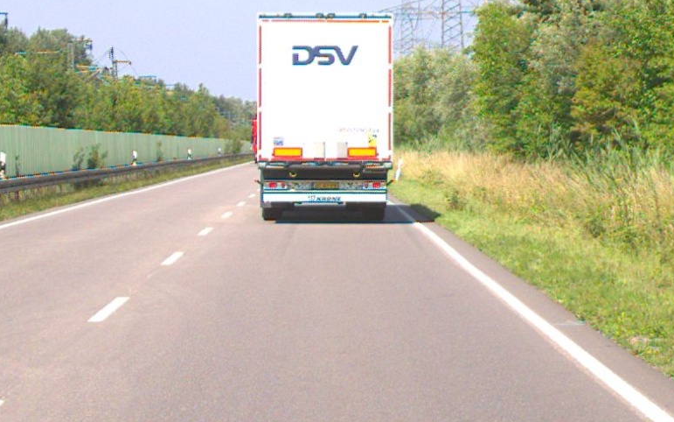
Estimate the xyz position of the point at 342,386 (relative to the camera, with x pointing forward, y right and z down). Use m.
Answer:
(18.92, 0.03, 1.10)

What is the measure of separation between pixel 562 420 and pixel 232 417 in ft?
6.06

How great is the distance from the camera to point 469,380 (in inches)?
760

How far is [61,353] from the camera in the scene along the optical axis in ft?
70.6

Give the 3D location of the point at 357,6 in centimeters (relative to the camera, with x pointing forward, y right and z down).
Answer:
(5548, 39, -375)

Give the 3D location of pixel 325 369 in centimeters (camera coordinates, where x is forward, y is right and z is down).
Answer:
(2004, -8, 105)

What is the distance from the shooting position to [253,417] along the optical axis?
1680cm

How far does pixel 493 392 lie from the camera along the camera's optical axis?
18539 millimetres

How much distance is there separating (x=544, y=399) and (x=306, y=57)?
124ft

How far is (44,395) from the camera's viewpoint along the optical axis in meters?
18.2

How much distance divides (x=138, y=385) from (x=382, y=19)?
36.8 m

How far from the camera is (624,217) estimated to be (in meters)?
47.2

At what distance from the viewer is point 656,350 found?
2217 centimetres

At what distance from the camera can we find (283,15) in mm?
55142

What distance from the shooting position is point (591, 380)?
63.4ft
